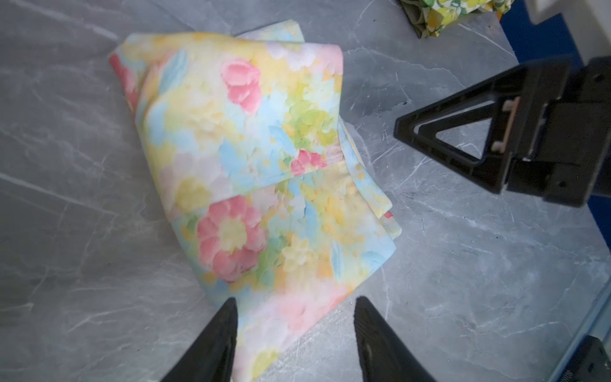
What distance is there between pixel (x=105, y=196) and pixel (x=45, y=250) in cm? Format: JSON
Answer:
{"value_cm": 5}
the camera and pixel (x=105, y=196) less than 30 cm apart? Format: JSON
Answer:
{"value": true}
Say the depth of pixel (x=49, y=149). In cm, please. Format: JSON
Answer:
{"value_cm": 16}
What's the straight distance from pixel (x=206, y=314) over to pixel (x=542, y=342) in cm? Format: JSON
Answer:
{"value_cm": 42}
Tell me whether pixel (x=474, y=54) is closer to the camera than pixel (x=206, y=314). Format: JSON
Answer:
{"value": false}
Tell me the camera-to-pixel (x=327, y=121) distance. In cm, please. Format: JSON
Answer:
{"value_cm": 20}
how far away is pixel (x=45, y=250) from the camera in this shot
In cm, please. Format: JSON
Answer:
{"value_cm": 15}
